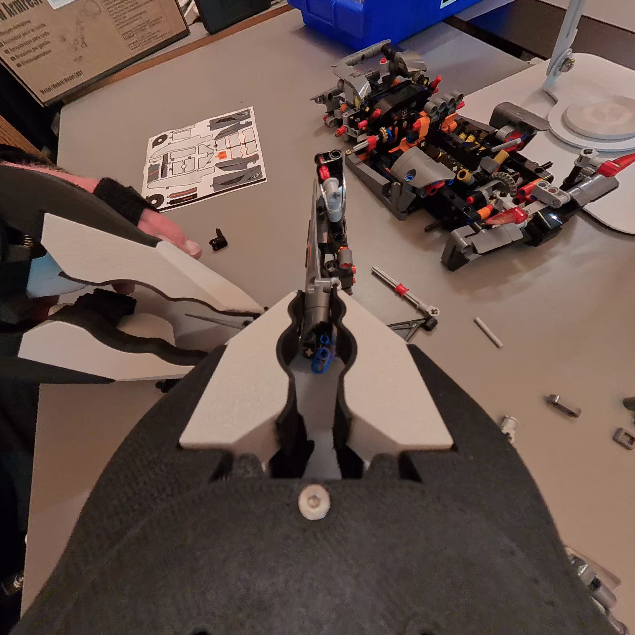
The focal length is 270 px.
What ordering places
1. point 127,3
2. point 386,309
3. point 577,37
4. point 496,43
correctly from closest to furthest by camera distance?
point 386,309
point 577,37
point 496,43
point 127,3

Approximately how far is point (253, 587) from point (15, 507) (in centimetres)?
32.9

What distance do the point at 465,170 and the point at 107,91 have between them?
602 mm

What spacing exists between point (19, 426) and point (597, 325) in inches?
19.56

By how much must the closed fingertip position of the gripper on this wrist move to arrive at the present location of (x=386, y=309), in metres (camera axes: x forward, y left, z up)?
(0.051, -0.052, -0.009)

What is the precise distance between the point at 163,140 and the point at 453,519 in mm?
475

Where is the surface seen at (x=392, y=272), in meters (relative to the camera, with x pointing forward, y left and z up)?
(0.216, -0.061, 0.036)

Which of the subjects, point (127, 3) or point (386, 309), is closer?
point (386, 309)

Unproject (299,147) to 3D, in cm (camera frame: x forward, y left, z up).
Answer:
(30.6, 2.0, 19.5)

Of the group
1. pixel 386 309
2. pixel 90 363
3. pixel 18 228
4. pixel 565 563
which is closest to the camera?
pixel 565 563

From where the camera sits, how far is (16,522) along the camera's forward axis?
21.6 centimetres

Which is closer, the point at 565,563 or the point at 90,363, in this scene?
the point at 565,563

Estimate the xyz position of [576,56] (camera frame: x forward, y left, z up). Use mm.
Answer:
(291, -283, 284)

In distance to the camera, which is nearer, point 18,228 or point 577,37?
point 18,228

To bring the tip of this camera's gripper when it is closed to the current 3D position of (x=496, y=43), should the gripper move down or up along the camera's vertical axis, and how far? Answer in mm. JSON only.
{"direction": "up", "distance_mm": 342}

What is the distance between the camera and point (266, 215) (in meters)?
0.267

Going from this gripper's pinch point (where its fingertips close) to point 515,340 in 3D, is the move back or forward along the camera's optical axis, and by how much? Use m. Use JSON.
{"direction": "forward", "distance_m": 0.026}

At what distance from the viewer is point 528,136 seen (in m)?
0.215

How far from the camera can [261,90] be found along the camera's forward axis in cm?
37.5

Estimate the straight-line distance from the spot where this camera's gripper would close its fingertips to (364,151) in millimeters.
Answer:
197

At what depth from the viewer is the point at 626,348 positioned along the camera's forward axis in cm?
16.6

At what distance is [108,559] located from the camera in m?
0.042

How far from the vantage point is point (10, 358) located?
12.5cm

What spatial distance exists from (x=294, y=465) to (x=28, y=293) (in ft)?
0.552

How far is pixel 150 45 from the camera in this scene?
0.469m

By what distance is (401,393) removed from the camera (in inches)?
3.00

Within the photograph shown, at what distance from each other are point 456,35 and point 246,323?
1.563 feet
